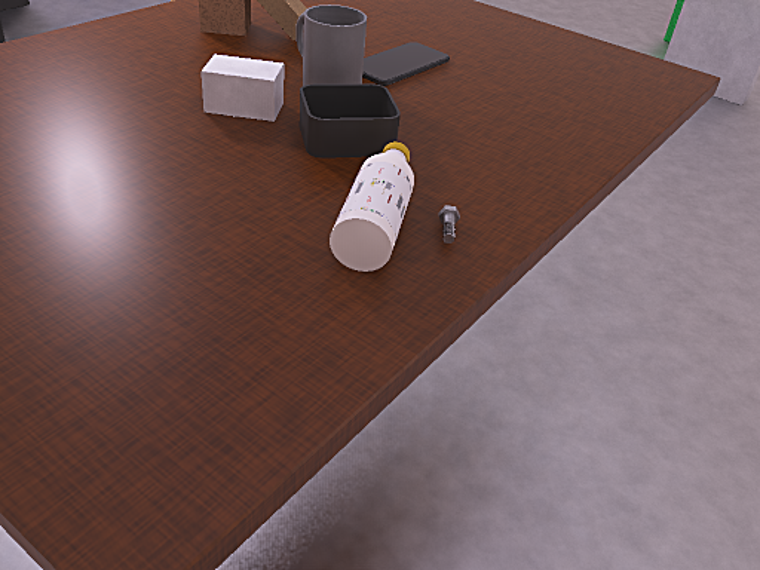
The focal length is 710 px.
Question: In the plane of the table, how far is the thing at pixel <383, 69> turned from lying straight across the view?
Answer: 49°

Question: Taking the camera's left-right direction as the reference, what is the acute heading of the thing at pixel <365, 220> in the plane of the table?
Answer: 78°

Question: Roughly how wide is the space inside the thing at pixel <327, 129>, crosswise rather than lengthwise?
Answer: 8.8 cm

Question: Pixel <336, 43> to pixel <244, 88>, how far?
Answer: 13.1 cm

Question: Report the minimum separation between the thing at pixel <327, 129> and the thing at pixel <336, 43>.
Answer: 5.5 cm

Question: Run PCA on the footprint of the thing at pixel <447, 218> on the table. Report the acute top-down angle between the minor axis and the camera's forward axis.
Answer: 85°

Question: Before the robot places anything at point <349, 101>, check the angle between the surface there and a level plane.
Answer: 90°

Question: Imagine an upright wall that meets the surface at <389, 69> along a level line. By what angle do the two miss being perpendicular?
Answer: 0°

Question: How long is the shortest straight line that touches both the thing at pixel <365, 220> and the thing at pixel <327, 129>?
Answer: 4.2 cm

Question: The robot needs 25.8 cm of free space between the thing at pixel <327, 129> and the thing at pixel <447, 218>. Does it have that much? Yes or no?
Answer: no

